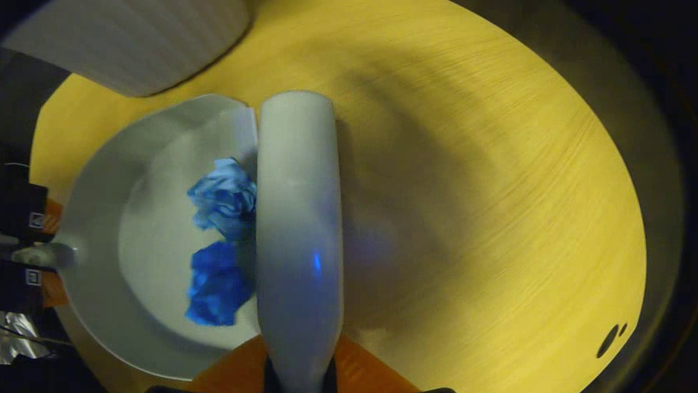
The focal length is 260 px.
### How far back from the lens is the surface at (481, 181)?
6.0 in

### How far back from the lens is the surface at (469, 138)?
6.2 in

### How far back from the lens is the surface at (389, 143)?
6.3 in

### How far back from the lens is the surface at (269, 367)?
3.1 in

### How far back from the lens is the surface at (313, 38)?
7.0 in

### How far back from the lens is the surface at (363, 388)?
2.7 in

